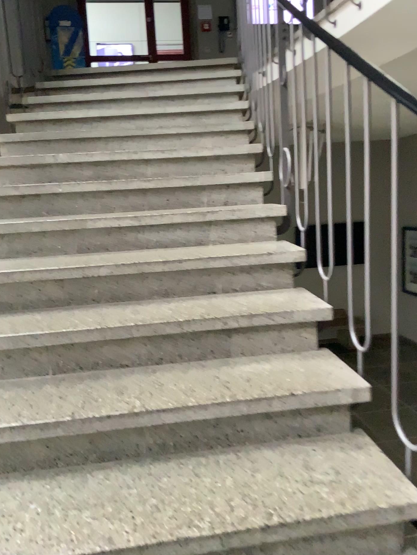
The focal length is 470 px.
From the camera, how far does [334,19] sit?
8.86 ft

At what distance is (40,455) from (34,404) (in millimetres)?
141

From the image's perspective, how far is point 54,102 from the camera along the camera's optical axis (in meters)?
3.46

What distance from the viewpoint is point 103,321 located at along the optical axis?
1.58 meters

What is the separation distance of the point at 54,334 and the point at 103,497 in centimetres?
57

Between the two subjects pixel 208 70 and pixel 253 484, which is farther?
pixel 208 70

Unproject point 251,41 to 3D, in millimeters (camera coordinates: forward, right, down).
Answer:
(2737, 249, -1373)

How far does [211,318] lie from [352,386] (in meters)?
0.50

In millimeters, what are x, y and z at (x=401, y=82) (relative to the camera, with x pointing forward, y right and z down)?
(3256, 1335, -1355)

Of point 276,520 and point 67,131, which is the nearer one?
point 276,520

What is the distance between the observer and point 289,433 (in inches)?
54.6

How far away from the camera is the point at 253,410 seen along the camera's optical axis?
1.34m

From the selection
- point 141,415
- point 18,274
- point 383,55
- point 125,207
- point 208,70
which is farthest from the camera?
point 208,70

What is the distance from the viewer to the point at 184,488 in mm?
1198

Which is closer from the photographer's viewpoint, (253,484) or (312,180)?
(253,484)

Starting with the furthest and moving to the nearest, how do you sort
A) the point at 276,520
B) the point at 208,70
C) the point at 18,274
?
the point at 208,70, the point at 18,274, the point at 276,520

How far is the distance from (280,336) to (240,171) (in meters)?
1.14

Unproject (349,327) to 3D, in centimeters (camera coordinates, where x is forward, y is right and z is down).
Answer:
(152, 45, 16)

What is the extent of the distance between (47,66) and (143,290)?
319 cm

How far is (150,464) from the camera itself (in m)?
1.32

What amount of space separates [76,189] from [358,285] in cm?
153

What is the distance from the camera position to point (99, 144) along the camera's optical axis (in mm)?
2867

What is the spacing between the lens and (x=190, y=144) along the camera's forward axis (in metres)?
2.74
